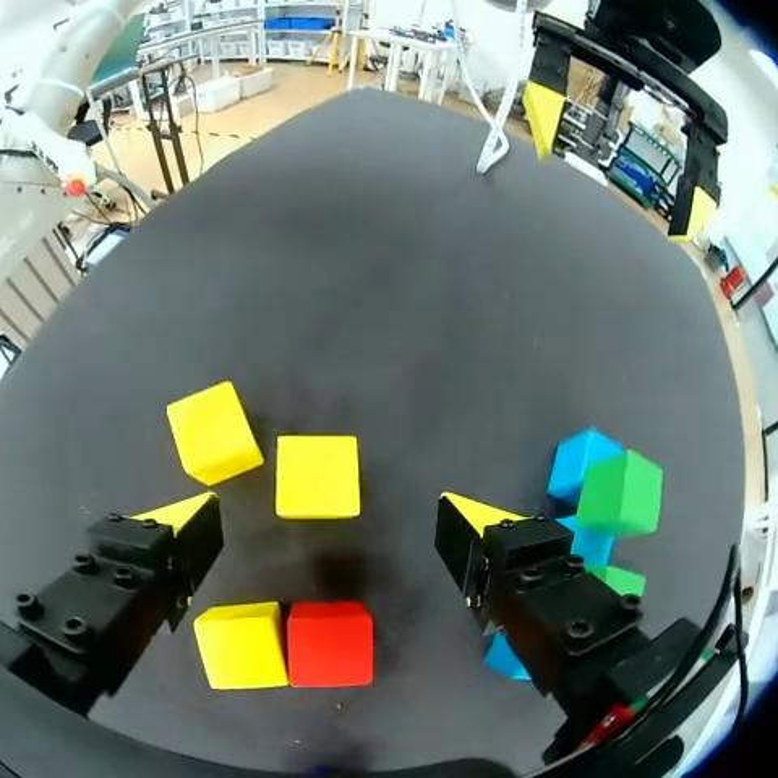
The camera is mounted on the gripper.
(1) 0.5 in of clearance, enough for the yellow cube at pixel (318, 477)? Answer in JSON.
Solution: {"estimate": false}
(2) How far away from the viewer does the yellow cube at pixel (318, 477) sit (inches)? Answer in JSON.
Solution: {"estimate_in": 4.6}
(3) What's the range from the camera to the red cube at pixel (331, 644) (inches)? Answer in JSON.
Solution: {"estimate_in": 3.5}
